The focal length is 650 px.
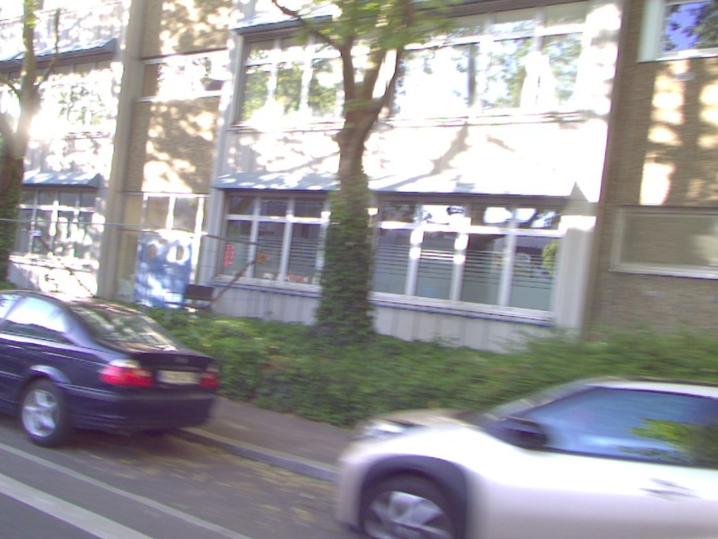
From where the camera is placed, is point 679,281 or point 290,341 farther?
point 679,281

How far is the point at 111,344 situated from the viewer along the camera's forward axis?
5.85 m

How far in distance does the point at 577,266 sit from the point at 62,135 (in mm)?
15145

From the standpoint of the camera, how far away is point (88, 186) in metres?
18.2

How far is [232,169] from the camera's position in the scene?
16.1 meters

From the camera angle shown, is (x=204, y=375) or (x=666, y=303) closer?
(x=204, y=375)

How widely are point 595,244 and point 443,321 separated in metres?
3.15

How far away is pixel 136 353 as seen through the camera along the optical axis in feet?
19.0

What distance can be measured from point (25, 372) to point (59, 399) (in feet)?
1.67

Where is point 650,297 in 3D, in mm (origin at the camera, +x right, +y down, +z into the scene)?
(5252, 513, 12179)

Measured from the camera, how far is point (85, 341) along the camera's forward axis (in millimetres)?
5901

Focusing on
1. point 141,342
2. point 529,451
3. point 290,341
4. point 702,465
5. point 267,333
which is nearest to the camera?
point 702,465

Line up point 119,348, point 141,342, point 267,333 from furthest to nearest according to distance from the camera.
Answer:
point 267,333 → point 141,342 → point 119,348

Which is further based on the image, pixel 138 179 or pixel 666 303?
pixel 138 179

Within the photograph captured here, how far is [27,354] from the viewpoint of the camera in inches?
237

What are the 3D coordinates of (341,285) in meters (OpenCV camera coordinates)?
(-0.29, 0.25, 10.26)

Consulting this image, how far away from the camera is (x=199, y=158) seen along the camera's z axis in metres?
17.3

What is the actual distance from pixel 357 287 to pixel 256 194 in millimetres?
6471

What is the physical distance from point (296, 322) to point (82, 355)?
26.4ft

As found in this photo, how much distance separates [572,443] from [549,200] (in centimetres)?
917

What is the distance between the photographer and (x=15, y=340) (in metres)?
6.12

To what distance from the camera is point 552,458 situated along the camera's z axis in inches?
149

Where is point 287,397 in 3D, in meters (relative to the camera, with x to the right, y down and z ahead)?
(-1.00, 1.71, 8.81)
